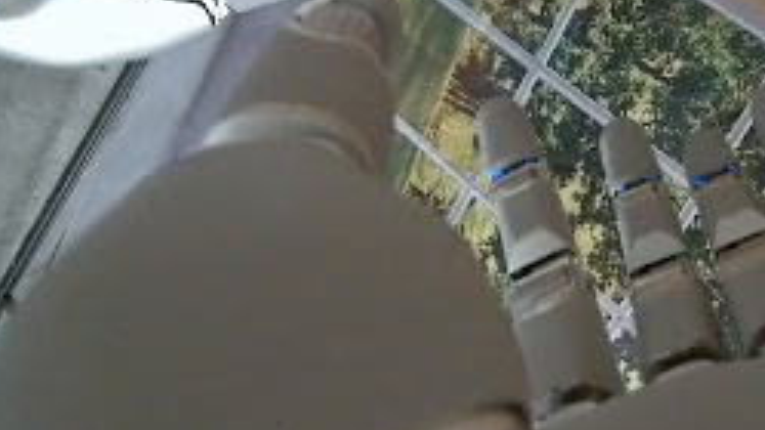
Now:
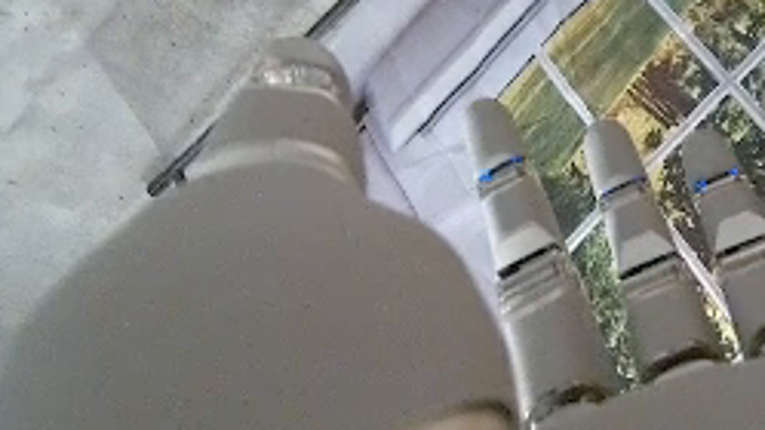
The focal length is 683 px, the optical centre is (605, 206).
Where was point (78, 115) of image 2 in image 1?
out of view
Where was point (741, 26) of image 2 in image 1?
[535, 6]
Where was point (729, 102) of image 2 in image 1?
[542, 87]
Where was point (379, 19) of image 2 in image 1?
[172, 81]
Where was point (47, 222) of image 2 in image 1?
out of view
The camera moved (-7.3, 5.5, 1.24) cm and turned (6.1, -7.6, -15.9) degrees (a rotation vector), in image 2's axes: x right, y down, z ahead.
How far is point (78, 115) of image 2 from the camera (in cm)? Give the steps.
Same point in image 1: out of view, so can't triangulate
Depth by eye ≈ 91.9 cm
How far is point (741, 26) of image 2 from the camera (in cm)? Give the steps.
Same point in image 1: (535, 6)
Lens distortion: small, but non-square pixels can throw off triangulation
Depth by eye ≈ 67.2 cm
